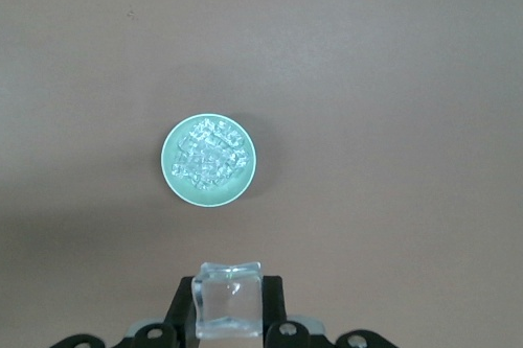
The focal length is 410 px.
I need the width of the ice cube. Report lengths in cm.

2.4

